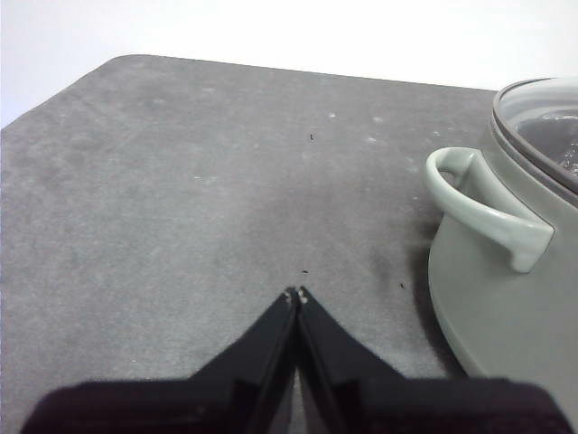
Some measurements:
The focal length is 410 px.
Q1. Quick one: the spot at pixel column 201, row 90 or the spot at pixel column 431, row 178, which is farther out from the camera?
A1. Of the spot at pixel column 431, row 178 and the spot at pixel column 201, row 90, the one with the larger depth is the spot at pixel column 201, row 90.

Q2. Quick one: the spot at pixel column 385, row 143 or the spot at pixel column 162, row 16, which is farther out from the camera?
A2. Of the spot at pixel column 162, row 16 and the spot at pixel column 385, row 143, the one with the larger depth is the spot at pixel column 162, row 16.

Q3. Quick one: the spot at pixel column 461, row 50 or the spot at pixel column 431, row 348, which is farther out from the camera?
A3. Of the spot at pixel column 431, row 348 and the spot at pixel column 461, row 50, the one with the larger depth is the spot at pixel column 461, row 50.

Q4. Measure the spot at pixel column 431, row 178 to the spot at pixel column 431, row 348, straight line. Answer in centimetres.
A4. The straight-line distance between the spot at pixel column 431, row 178 and the spot at pixel column 431, row 348 is 12.4 centimetres.

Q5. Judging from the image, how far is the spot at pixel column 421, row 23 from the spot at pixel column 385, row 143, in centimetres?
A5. The real-world distance between the spot at pixel column 421, row 23 and the spot at pixel column 385, row 143 is approximately 30.0 centimetres.

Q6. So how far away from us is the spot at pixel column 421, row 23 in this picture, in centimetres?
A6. Seen from the camera, the spot at pixel column 421, row 23 lies at a depth of 67.6 centimetres.

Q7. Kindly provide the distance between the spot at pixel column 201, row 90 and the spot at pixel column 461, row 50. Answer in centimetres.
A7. The spot at pixel column 201, row 90 and the spot at pixel column 461, row 50 are 44.1 centimetres apart.

